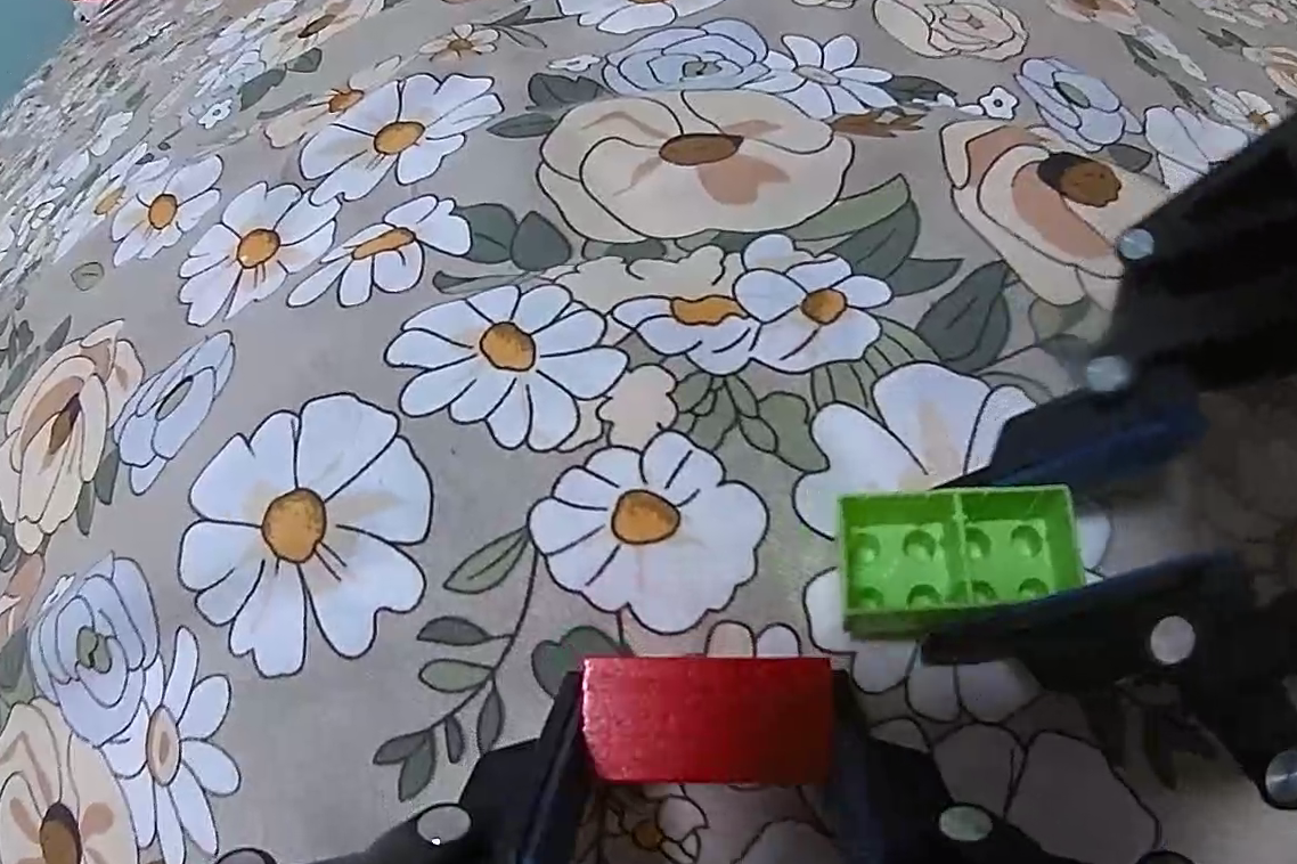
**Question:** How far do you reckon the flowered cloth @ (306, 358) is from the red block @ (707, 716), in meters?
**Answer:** 0.136 meters

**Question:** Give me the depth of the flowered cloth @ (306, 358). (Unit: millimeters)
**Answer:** 154 millimeters

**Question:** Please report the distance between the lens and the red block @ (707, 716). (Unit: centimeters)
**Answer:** 10.4 centimeters

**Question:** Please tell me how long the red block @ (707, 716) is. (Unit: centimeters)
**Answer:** 4.0 centimeters

